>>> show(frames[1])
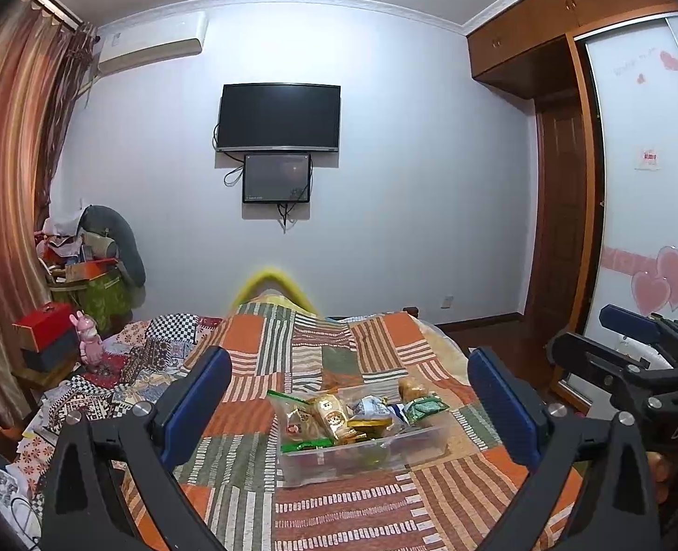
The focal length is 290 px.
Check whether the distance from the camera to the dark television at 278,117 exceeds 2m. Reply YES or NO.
NO

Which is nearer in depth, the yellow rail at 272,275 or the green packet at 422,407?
The green packet, I think.

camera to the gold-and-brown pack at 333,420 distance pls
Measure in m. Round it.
0.4m or so.

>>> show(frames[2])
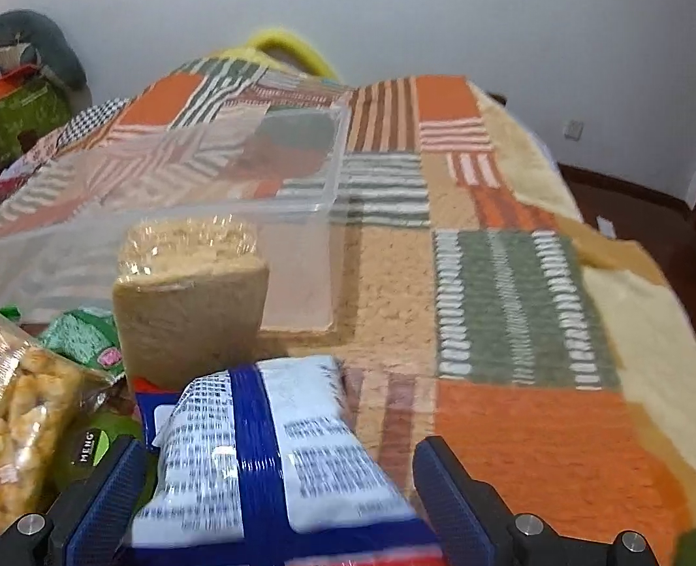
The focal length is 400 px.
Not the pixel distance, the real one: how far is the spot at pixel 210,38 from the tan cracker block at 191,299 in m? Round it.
The distance is about 1.6m.

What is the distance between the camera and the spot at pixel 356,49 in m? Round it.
Somewhere near 1.4m.

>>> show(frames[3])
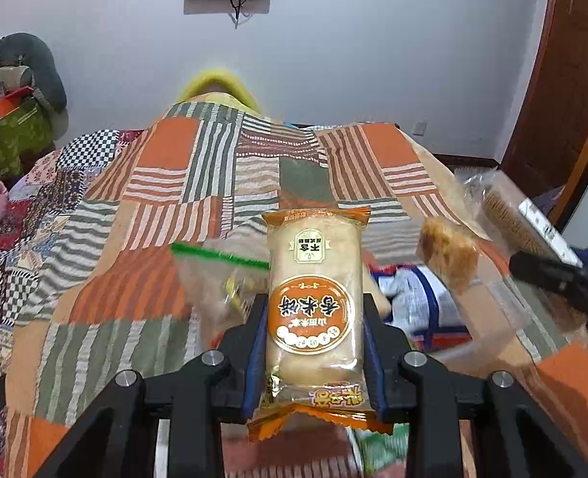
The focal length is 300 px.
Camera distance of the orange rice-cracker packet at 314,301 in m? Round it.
It's 0.1m away.

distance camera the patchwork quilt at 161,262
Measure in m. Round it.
I'd estimate 0.4m.

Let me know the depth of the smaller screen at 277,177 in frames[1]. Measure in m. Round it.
Estimated at 1.6m.

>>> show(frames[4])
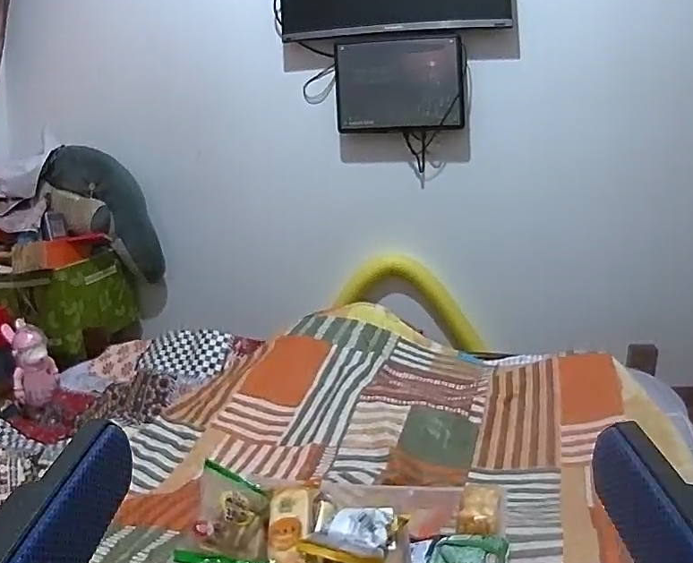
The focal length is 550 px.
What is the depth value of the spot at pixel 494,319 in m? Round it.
Roughly 1.8m from the viewpoint.

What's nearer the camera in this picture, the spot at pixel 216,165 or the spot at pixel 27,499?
The closer one is the spot at pixel 27,499.

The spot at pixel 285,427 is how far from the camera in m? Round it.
About 0.8m.

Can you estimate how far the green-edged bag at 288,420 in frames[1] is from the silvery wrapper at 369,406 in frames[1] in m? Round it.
Best guess: 0.1m.

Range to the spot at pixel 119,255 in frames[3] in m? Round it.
I'd say 0.4m.

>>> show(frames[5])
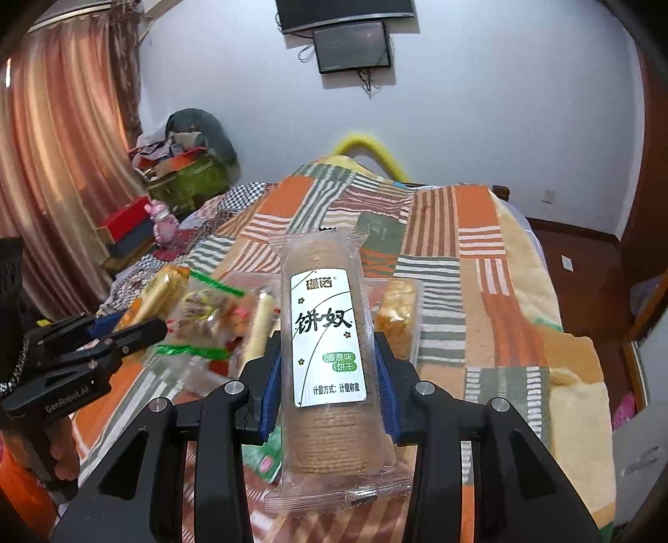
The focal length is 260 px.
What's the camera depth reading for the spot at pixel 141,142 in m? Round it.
Depth: 1.4m.

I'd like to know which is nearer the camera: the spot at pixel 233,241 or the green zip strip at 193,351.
The green zip strip at 193,351 sits closer.

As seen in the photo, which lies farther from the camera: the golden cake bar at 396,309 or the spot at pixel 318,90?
The spot at pixel 318,90 sits farther back.

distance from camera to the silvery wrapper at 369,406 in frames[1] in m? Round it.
It's 0.4m away.

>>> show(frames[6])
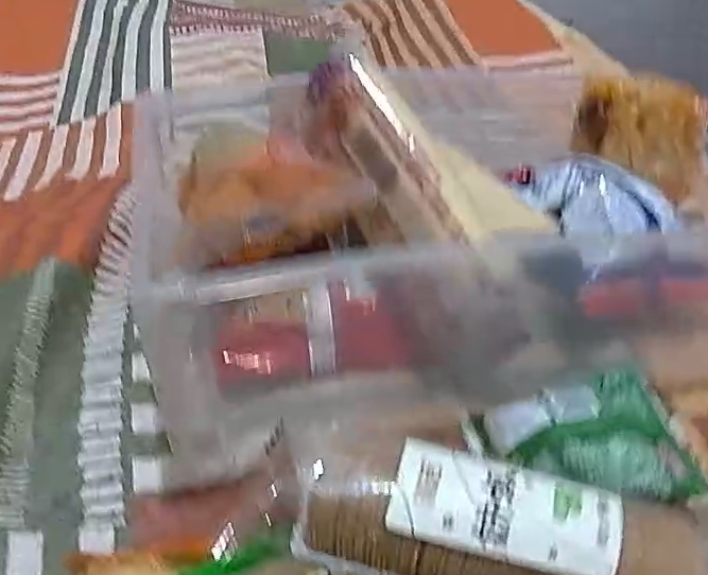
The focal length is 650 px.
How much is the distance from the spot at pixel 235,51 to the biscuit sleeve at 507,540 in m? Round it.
0.5m or so.

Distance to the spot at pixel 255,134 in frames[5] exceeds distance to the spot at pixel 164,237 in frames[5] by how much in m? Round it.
The spot at pixel 255,134 in frames[5] is 0.5m farther back.

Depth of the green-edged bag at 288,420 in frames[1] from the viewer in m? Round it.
It's roughly 0.3m from the lens.

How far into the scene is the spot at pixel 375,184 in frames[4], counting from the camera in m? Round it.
Close to 1.8m.

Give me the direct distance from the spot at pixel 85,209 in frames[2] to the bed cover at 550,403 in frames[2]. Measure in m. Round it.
Estimated: 0.4m.

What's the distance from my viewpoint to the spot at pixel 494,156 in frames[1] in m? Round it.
I'd estimate 1.9m.

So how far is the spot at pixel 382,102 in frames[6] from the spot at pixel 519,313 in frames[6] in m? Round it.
Roughly 0.1m in a straight line.

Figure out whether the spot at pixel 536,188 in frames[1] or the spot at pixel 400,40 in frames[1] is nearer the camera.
Closer: the spot at pixel 400,40 in frames[1]

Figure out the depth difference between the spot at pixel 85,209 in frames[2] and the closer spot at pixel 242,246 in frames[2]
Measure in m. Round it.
Around 0.2m deeper.

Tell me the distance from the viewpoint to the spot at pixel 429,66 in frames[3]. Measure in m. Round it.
Somewhere near 1.4m.

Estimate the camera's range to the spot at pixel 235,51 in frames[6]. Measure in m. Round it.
It's 0.6m away.

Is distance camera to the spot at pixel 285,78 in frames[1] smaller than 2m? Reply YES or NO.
YES

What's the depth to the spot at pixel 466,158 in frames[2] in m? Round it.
0.5m from the camera.

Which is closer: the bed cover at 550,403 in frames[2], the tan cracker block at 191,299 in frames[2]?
The tan cracker block.

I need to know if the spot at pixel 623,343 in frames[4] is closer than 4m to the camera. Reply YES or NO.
YES

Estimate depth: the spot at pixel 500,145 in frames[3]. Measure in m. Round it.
Its depth is about 1.9m.

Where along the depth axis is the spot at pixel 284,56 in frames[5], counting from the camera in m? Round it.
Estimated at 1.1m.

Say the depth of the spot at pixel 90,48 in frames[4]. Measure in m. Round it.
Somewhere near 1.9m.

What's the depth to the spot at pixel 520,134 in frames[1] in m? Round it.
About 1.9m.

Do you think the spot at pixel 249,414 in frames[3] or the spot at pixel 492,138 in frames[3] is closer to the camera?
The nearer one is the spot at pixel 249,414 in frames[3].

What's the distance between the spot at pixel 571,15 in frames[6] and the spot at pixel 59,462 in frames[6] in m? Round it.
I'd say 2.0m.

